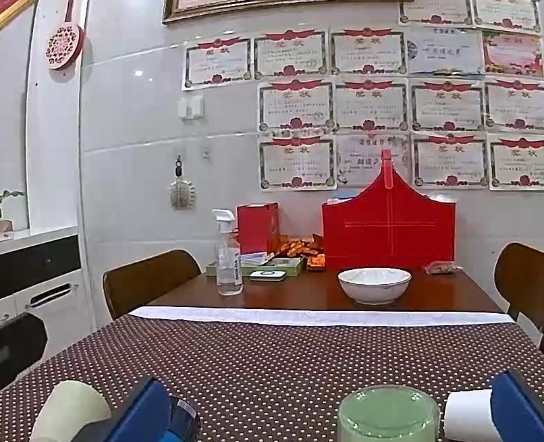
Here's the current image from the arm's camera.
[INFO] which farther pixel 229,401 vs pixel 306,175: pixel 306,175
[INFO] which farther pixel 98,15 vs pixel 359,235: pixel 98,15
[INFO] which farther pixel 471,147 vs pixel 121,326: pixel 471,147
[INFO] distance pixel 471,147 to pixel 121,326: 4.0 feet
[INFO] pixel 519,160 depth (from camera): 4.2 feet
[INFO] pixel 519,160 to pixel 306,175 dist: 2.5 feet
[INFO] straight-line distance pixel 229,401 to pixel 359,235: 2.7 feet
